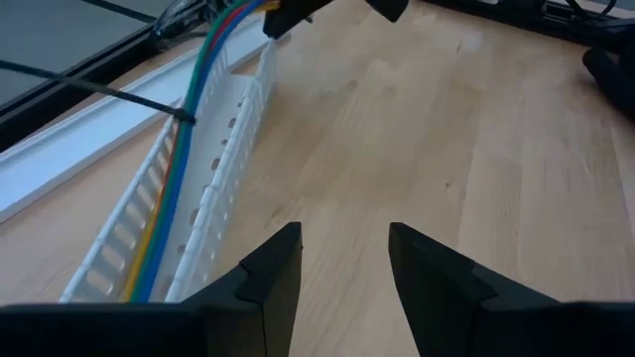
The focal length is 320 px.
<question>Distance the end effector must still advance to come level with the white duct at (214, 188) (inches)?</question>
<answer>About 3.5 inches.</answer>
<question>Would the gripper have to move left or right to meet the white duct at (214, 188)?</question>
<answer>Left.</answer>
